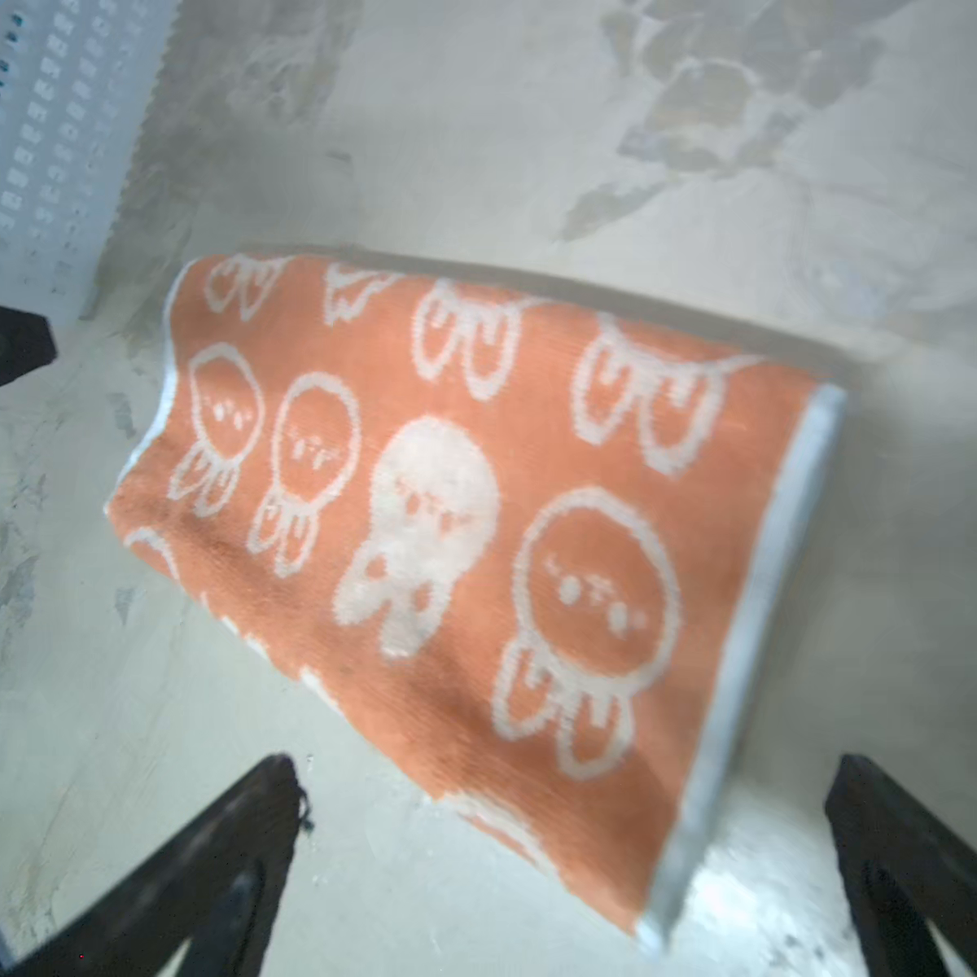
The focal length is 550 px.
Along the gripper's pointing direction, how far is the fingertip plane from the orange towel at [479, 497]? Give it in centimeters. Approximately 8 cm.
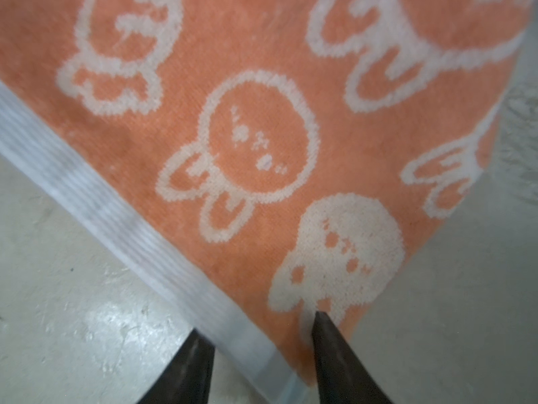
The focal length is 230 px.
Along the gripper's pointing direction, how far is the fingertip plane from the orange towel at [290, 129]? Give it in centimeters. Approximately 4 cm.
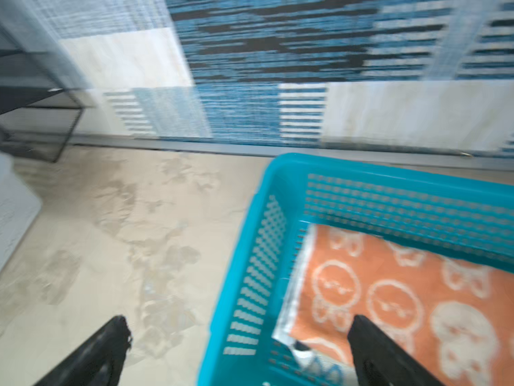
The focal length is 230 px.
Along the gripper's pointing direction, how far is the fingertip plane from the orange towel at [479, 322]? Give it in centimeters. Approximately 8 cm.
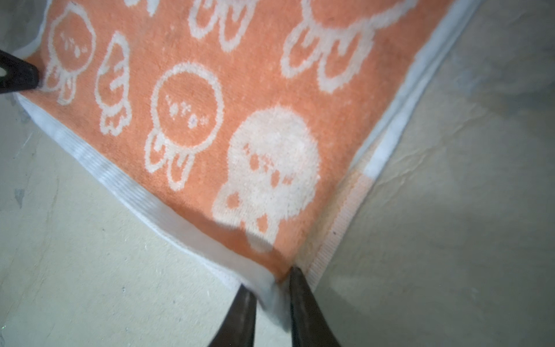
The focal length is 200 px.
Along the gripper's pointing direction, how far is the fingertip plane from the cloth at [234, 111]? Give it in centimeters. Approximately 4 cm.
